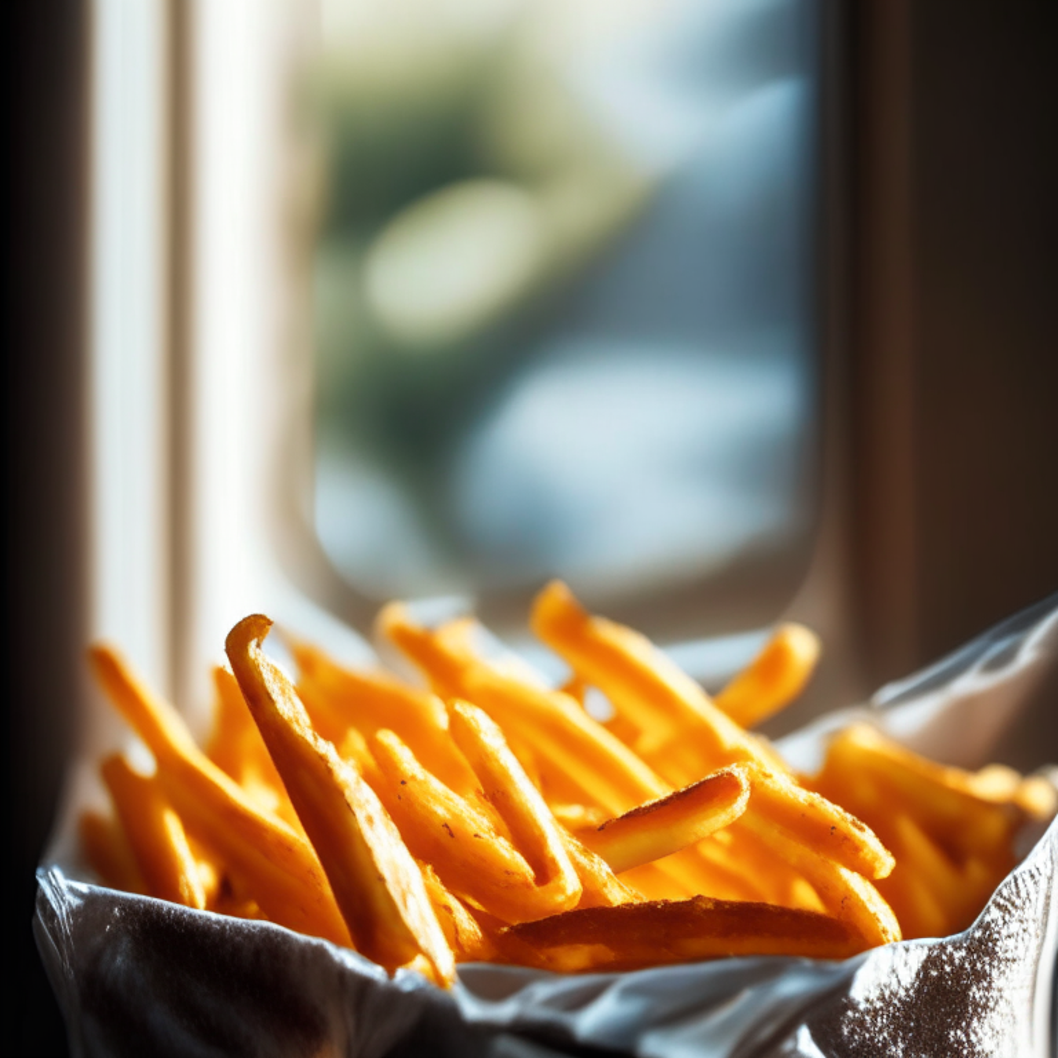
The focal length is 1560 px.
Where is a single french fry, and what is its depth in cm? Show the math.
Position in the image: (682, 933)
Opposite edges: (509, 933), (856, 930)
Apparent size = √((856 - 509)² + (933 - 930)²) = 347 px
Real size ≈ 6.0 cm
Depth = focal length × real size / apparent size = 1560 × 6.0 / 347 = 27.0 cm
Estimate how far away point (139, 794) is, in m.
0.334
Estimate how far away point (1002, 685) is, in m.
0.378
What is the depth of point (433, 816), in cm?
28.3
